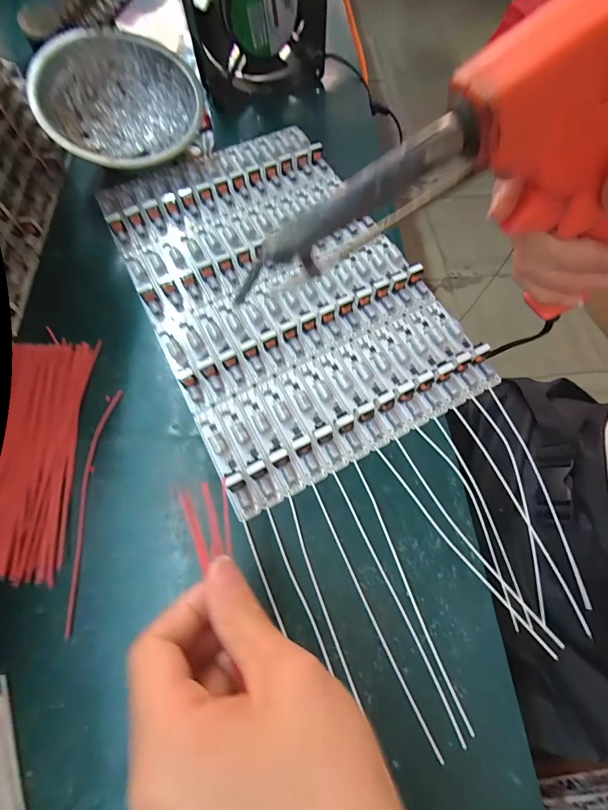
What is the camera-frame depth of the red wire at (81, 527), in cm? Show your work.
Opposite edges: (116, 393), (64, 639)
Physical size parallel to the image plane ≈ 15.2 cm
Size in pixels = sqrt((116 - 64)^2 + (639 - 393)^2) = 251 px
Focal length ≈ 350 px
Depth = focal length * physical size / size in pixels = 350 * 15.2 / 251 = 21.2 cm
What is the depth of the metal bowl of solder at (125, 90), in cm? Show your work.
Opposite edges: (26, 96), (204, 96)
Physical size parallel to the image plane ≈ 15.1 cm
Size in pixels = 204 - 26 = 178 px
Depth = focal length * physical size / size in pixels = 350 * 15.1 / 178 = 29.7 cm
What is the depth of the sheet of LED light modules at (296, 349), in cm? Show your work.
Opposite edges: (218, 150), (362, 459)
Physical size parallel to the image plane ≈ 25.7 cm
Size in pixels = sqrt((362 - 218)^2 + (459 - 150)^2) = 341 px
Depth = focal length * physical size / size in pixels = 350 * 25.7 / 341 = 26.4 cm
